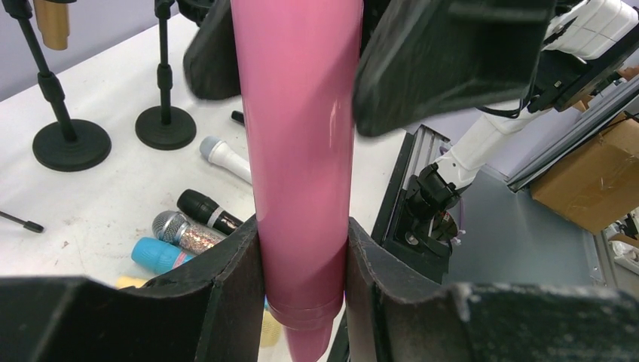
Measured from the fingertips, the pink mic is 9 centimetres away.
